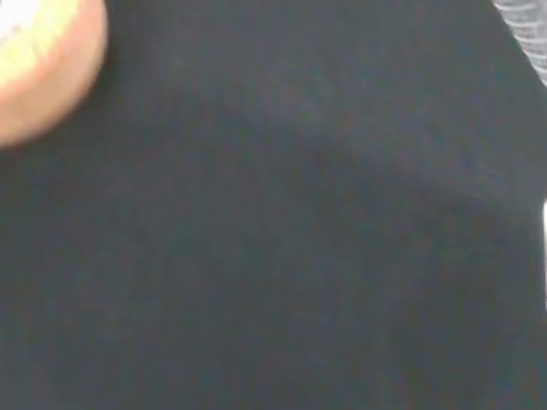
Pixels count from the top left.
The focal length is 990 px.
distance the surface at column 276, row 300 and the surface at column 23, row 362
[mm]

Best guess: 76 mm.

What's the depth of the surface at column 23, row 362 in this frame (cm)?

The depth is 28 cm.

